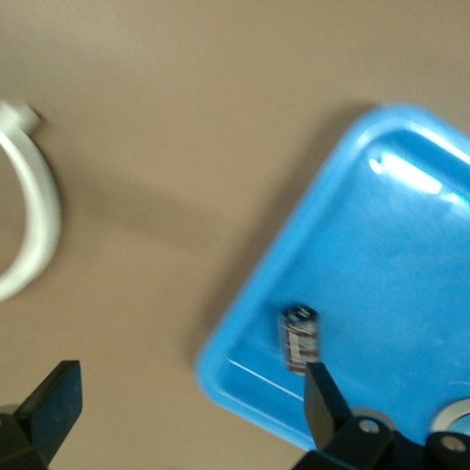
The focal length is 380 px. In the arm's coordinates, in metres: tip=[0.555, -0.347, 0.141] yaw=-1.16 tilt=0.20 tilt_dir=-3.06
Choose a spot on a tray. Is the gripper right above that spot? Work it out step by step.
Tray: at (409, 246)
Spot straight below the gripper: (215, 266)
Gap right in the image: about 0.150 m
Gap up in the image: about 0.018 m
Image right, in the arm's axes = (cos(yaw), sin(yaw)) = (cos(-1.16), sin(-1.16)) = (0.399, -0.917)
Image up, in the arm's axes = (-sin(yaw), cos(yaw)) = (0.917, 0.399)
Move = gap right * image right + gap up * image up = 0.150 * (0.399, -0.917) + 0.018 * (0.917, 0.399) = (0.076, -0.130) m
New position = tip + move = (0.555, -0.347) + (0.076, -0.130) = (0.631, -0.477) m
Length of the move = sqrt(0.076^2 + (-0.130)^2) = 0.151 m
Lined up (within 0.02 m)? 0.151 >= 0.02, so no
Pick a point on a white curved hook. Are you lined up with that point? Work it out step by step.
White curved hook: at (41, 239)
Spot straight below the gripper: (215, 266)
Gap right in the image: about -0.130 m
Gap up in the image: about 0.029 m
Image right, in the arm's axes = (cos(yaw), sin(yaw)) = (cos(-1.16), sin(-1.16)) = (0.399, -0.917)
Image up, in the arm's axes = (-sin(yaw), cos(yaw)) = (0.917, 0.399)
Move = gap right * image right + gap up * image up = -0.130 * (0.399, -0.917) + 0.029 * (0.917, 0.399) = (-0.025, 0.131) m
New position = tip + move = (0.555, -0.347) + (-0.025, 0.131) = (0.530, -0.216) m
Length of the move = sqrt((-0.025)^2 + 0.131^2) = 0.133 m
Lined up (within 0.02 m)? 0.133 >= 0.02, so no
